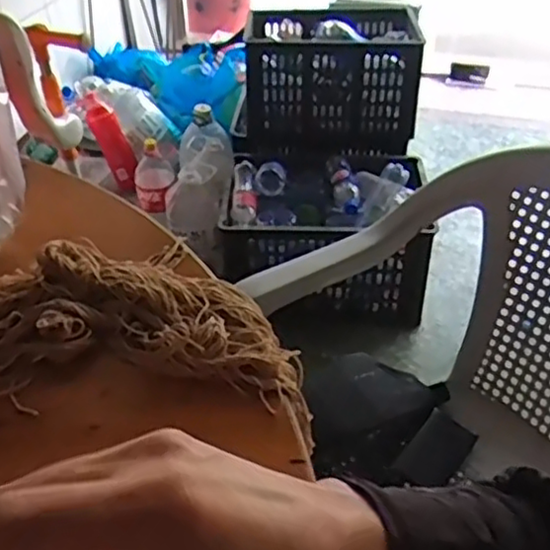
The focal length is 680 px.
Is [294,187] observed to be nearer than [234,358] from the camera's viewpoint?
No

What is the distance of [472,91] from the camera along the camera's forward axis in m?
2.635

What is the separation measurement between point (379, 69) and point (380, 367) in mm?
937

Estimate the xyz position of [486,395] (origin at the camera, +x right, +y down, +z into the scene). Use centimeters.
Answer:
(29.8, 17.0, 95.9)

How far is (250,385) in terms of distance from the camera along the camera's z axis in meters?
0.524

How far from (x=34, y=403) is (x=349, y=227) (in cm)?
113.1

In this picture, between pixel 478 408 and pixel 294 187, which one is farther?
pixel 294 187

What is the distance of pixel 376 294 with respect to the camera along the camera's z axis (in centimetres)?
165.2

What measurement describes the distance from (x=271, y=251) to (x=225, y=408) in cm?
103.3

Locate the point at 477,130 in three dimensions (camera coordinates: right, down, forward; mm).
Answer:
(685, -487, 2320)

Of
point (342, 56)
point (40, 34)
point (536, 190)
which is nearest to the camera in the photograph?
point (536, 190)

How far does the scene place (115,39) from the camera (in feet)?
8.406

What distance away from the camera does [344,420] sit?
0.929 meters

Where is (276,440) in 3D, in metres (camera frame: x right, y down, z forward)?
(0.001, 0.120, 0.491)

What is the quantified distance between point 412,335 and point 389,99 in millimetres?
583

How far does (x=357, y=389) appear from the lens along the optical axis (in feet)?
3.000

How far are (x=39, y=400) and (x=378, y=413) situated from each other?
518mm

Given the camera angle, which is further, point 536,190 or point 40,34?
point 40,34

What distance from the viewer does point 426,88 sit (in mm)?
2554

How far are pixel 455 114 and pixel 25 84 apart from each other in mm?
1700

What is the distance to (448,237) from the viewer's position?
195.3 centimetres

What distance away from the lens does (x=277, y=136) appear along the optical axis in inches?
69.88

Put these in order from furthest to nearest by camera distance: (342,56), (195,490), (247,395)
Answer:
(342,56) → (247,395) → (195,490)
